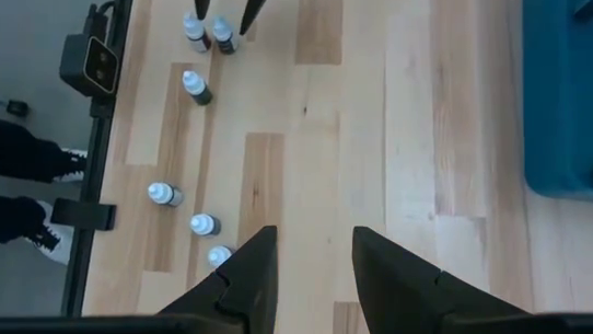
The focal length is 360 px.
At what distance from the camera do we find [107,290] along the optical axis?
0.320 meters

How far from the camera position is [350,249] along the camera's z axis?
0.319m

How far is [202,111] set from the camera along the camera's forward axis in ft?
1.174

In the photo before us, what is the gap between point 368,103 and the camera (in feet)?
1.150

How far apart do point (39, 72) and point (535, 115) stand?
163.6cm

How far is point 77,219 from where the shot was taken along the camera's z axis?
32.7 centimetres

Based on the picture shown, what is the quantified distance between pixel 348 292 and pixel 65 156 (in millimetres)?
1234

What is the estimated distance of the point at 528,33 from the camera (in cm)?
34.5

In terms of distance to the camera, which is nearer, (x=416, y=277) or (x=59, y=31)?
(x=416, y=277)

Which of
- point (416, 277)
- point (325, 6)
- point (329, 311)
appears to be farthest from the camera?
point (325, 6)

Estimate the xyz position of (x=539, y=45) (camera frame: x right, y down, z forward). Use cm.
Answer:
(21.4, -10.7, 32.2)

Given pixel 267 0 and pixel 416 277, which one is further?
pixel 267 0

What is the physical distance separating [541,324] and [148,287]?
1.111ft

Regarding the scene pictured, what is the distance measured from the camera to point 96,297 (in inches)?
12.57

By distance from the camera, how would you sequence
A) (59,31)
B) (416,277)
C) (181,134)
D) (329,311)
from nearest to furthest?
(416,277) < (329,311) < (181,134) < (59,31)

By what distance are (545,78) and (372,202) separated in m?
0.178

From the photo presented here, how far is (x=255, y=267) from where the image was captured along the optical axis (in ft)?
0.247

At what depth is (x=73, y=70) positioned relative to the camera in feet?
1.034

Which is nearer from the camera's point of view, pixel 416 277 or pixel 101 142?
pixel 416 277

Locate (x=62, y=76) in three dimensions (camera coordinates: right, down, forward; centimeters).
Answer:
(-21.4, -8.3, 31.6)

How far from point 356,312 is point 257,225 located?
0.116 meters

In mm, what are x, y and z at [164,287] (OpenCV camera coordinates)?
(-122, 111, 319)

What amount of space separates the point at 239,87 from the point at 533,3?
289 millimetres
